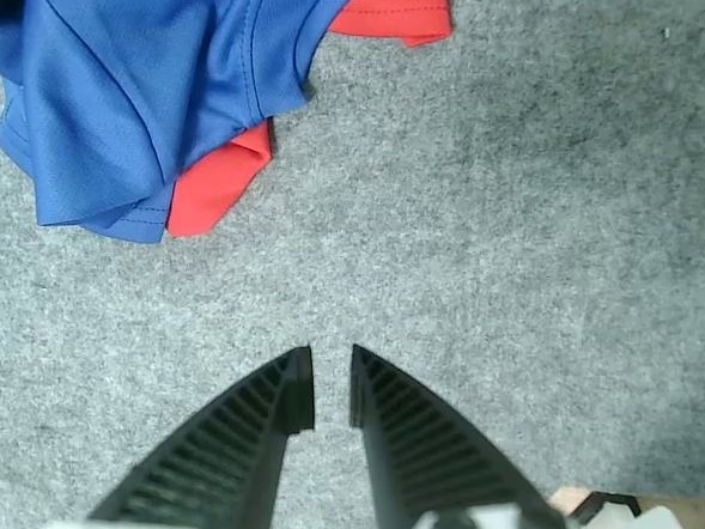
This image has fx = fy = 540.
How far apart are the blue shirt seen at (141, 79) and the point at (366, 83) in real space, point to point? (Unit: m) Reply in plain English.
Close to 0.091 meters.
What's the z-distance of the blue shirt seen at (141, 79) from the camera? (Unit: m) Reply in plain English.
The camera is 0.202 meters from the blue shirt seen at (141, 79).
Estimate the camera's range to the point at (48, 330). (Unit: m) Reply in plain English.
Close to 0.285 meters.
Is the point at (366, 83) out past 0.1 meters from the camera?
yes
